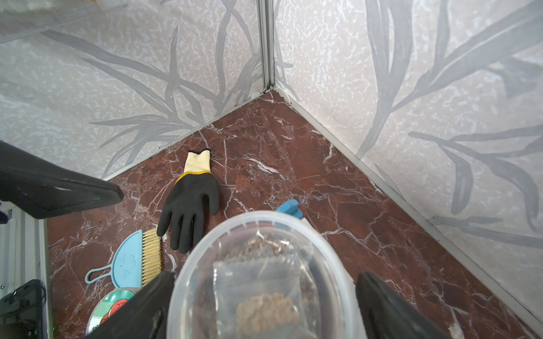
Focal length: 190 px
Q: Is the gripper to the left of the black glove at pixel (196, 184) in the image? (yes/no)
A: No.
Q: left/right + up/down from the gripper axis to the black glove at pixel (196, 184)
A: Left by 170 mm; down by 147 mm.
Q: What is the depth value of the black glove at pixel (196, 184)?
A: Approx. 465 mm.
